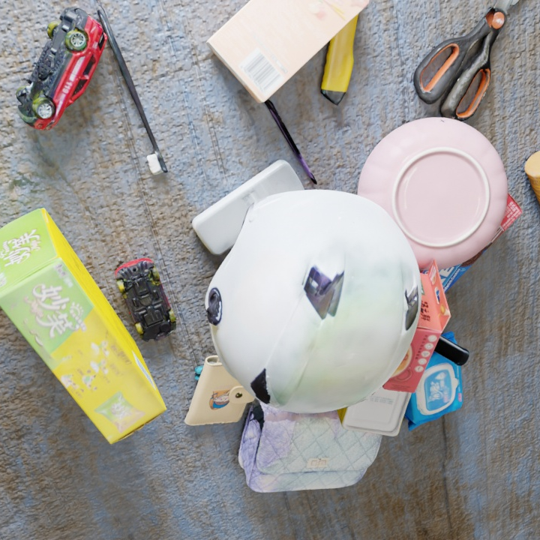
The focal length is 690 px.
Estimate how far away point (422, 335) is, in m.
0.816
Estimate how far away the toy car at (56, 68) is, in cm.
65.9
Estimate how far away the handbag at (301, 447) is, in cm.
96.8
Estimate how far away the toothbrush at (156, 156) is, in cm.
71.0
